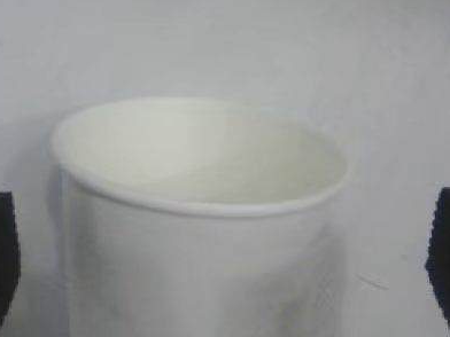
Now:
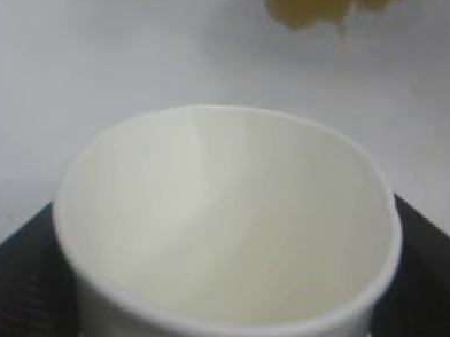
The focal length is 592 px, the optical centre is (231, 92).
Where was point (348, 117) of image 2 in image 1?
out of view
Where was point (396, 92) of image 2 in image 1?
out of view
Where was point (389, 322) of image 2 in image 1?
on the gripper
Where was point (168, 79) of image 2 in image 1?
out of view
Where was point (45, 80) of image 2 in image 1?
out of view
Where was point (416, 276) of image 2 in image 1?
on the gripper
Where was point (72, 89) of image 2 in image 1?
out of view
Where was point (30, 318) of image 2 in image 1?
on the gripper
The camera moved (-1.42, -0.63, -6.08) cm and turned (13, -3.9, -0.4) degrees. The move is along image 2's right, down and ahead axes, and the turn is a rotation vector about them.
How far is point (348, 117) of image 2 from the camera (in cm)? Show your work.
Same point in image 1: out of view, so can't triangulate
Estimated depth ≈ 21.5 cm
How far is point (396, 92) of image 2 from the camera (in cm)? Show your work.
Same point in image 1: out of view, so can't triangulate
Estimated depth ≈ 21.3 cm
